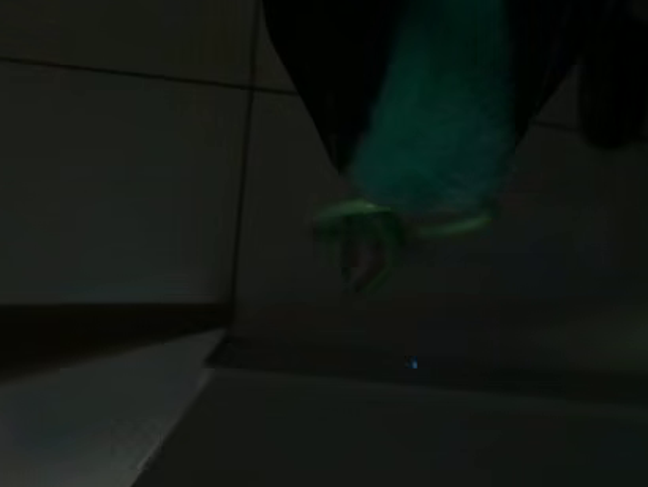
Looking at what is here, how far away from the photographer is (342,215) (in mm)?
676

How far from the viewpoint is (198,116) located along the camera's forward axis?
26.18 inches

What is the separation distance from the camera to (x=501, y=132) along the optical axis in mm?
72

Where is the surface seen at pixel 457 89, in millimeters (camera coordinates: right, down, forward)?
(15, -17, 70)

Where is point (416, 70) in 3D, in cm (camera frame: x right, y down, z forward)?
(1.0, -1.9, 6.9)

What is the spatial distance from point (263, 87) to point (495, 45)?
608 millimetres

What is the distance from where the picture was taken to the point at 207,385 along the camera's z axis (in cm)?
59.4

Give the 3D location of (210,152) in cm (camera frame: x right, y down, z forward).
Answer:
(-11.8, -9.5, 67.0)

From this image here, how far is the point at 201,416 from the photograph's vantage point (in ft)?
1.725

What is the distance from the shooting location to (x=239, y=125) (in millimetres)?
662

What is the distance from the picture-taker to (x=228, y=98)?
0.658 m

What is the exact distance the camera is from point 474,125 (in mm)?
72

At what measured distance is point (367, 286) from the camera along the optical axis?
690 mm

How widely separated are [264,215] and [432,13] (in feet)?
2.020
